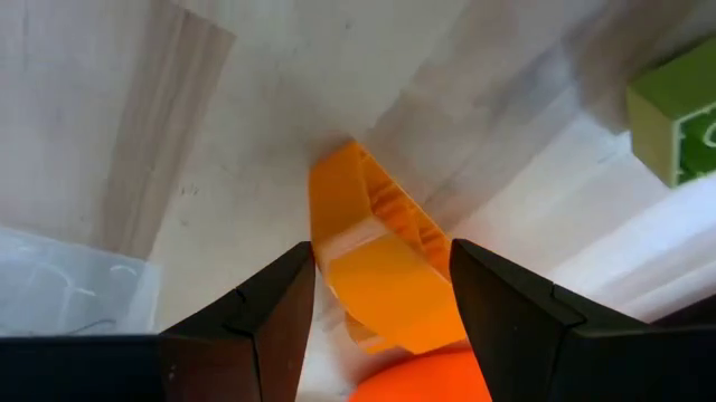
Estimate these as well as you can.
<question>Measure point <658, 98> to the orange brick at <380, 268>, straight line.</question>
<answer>8.8 centimeters</answer>
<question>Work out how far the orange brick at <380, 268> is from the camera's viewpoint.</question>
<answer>10.9 centimeters</answer>
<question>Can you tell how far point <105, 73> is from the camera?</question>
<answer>9.0 centimeters</answer>
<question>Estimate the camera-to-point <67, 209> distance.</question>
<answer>11.9 centimeters</answer>
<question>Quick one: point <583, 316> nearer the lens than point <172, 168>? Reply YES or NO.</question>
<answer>YES</answer>
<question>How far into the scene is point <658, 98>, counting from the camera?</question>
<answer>9.5 centimeters</answer>
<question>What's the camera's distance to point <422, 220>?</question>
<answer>12.1 centimeters</answer>
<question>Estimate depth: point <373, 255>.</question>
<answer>10.4 centimeters</answer>
